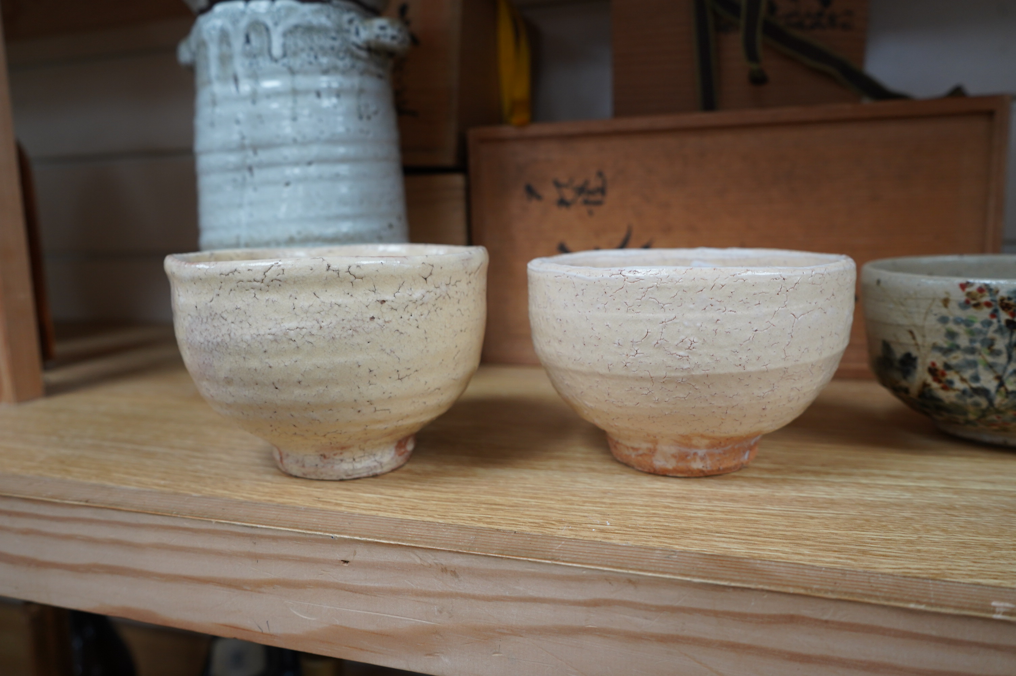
Along the camera's viewing axis, the unglazed clay foot at (684,456) is thirty-five centimetres out.
In terms of distance to the camera, between the surface at (383,200) and the cream glazed tea bowl at (690,346) the larger belongs to the surface at (383,200).
Seen from the camera, the surface at (280,142) lies at a depth of forty-five centimetres.
The distance from the cream glazed tea bowl at (690,346) to the unglazed clay foot at (684,456) is six centimetres.
Out of the surface at (295,530) and the surface at (296,102), the one further from the camera is the surface at (296,102).
The actual distance between the surface at (296,102) and the surface at (383,200) is close to seven centimetres.
